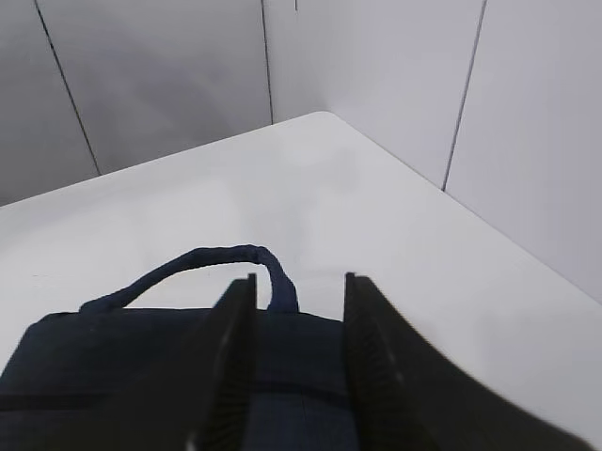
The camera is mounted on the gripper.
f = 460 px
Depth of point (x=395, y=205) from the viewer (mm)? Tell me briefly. From the lens, point (x=395, y=205) is about 655 mm away.
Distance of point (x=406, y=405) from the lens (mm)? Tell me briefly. Relative to the camera, point (x=406, y=405) sits at a depth of 66 mm.
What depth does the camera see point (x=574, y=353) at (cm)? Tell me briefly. Looking through the camera, point (x=574, y=353) is about 46.5 cm away.
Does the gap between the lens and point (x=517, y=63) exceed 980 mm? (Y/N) N
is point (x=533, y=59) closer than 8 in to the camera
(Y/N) N
